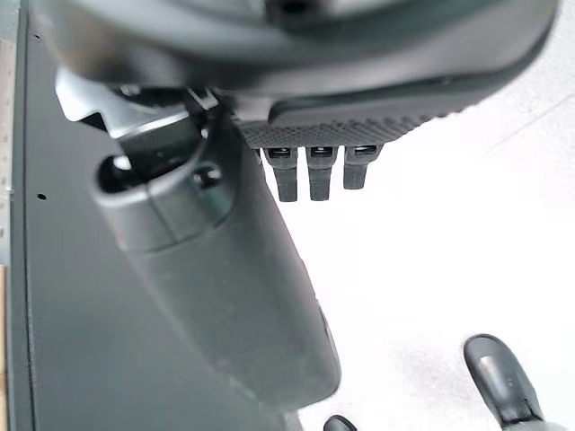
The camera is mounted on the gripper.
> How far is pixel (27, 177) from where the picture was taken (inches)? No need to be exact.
16 inches.
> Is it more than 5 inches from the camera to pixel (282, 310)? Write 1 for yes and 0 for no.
0
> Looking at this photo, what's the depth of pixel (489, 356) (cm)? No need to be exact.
41 centimeters.
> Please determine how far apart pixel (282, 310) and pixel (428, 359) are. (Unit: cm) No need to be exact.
51 centimeters.
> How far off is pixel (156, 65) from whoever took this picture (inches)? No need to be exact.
2 inches.
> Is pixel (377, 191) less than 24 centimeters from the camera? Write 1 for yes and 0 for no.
0
